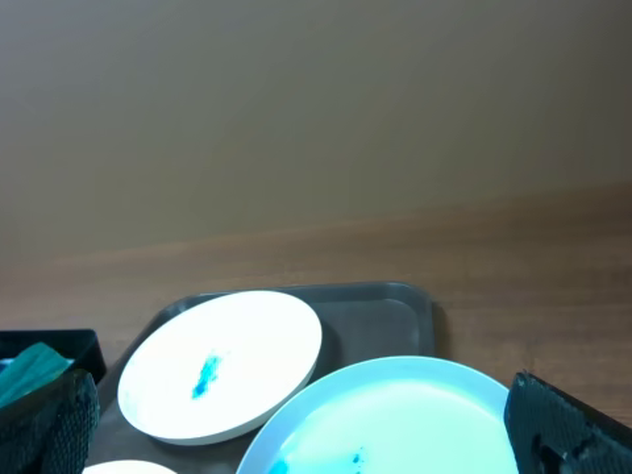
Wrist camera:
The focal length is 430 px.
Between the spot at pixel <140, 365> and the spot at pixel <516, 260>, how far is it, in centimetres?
39.1 cm
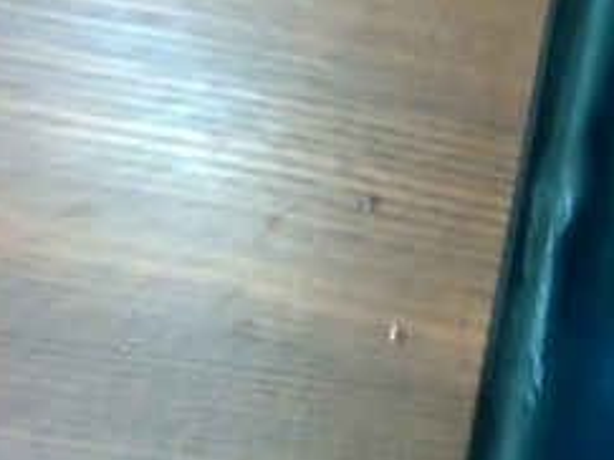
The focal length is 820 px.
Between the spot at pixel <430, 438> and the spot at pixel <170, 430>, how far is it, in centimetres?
5.3 cm
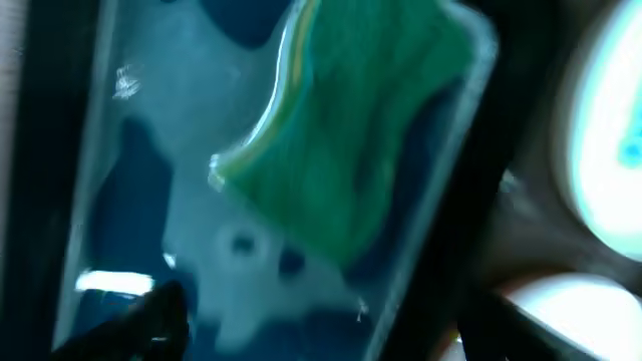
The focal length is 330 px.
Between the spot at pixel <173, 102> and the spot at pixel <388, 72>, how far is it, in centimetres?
8.9 cm
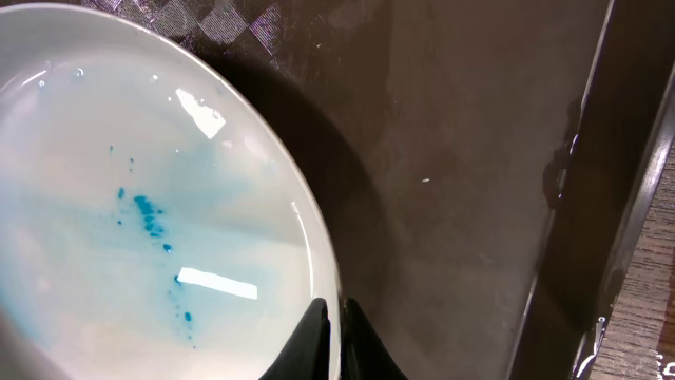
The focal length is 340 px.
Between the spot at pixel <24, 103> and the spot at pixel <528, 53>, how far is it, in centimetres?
16.8 cm
